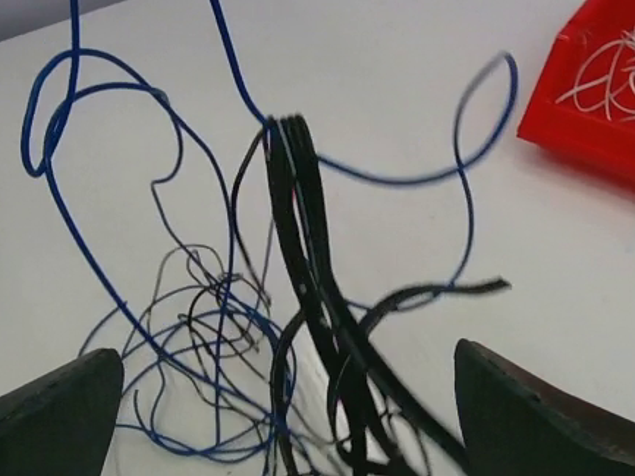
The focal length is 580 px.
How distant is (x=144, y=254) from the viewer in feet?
1.308

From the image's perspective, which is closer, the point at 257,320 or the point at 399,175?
the point at 257,320

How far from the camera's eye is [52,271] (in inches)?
15.63

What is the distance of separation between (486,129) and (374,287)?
0.165 metres

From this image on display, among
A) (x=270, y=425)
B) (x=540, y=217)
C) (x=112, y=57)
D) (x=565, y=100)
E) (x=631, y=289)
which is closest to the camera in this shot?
(x=270, y=425)

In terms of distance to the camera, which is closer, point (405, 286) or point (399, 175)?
point (405, 286)

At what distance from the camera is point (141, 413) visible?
1.074 ft

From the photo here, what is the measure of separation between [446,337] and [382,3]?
0.352m

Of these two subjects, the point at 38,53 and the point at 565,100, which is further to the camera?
the point at 38,53

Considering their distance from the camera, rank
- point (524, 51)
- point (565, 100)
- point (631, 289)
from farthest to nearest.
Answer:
1. point (524, 51)
2. point (565, 100)
3. point (631, 289)

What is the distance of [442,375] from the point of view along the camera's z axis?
32.6cm

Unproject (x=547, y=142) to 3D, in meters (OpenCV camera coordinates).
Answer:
(0.154, -0.063, 0.394)

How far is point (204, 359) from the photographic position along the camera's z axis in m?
0.345

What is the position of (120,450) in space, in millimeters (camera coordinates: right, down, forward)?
(-111, 120, 315)

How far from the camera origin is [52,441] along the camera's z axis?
0.342 ft

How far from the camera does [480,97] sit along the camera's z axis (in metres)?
0.467

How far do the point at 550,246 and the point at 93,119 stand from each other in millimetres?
374

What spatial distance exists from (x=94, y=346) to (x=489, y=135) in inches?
12.41

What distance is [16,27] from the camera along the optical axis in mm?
615

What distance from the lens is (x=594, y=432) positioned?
0.085 metres

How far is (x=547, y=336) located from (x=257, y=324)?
173 mm

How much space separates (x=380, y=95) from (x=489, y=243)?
0.542 ft

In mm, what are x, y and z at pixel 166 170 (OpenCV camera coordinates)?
(-116, -51, 446)
